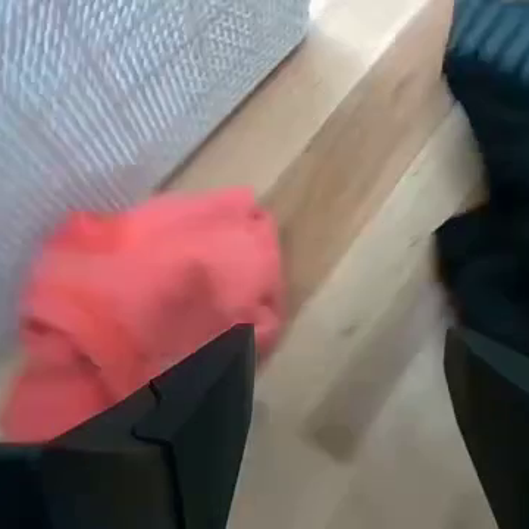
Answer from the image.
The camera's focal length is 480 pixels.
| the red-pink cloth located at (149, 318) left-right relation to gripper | left |
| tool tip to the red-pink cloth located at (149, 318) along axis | 3.9 cm |
